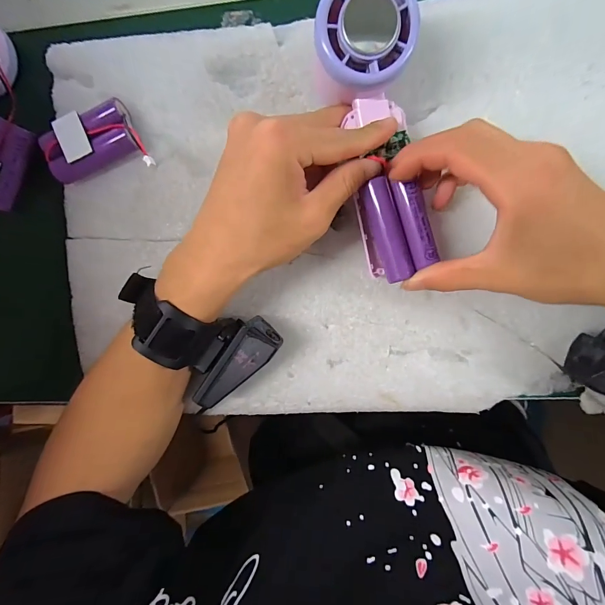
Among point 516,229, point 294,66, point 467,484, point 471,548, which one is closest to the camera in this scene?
point 516,229

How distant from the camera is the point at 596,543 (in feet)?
0.554

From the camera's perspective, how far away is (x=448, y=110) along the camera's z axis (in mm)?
231

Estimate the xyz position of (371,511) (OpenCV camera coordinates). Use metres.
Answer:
(0.044, 0.134, 0.215)

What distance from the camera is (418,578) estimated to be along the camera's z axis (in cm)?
18.3

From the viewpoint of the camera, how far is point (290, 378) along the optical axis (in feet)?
0.833

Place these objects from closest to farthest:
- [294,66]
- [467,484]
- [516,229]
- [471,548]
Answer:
[516,229] < [471,548] < [467,484] < [294,66]

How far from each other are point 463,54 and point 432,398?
23.7cm

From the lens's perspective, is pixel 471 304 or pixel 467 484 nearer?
pixel 467 484

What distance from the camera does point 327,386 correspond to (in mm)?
252

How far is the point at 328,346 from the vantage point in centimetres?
25.1

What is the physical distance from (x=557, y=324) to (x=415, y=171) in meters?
0.154

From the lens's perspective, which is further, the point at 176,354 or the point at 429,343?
the point at 429,343

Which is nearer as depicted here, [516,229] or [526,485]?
[516,229]

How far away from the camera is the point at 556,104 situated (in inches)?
8.73

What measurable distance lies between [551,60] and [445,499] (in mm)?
293

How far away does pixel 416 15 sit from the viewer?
18.0 centimetres

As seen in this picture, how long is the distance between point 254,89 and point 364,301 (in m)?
0.172

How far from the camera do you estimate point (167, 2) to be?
25.9 cm

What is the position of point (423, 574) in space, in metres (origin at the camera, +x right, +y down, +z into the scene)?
(0.066, 0.149, 0.185)

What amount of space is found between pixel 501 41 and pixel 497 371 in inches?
8.73

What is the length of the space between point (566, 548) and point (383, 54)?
0.907ft

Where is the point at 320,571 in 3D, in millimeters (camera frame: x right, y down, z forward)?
(10, 150, 188)
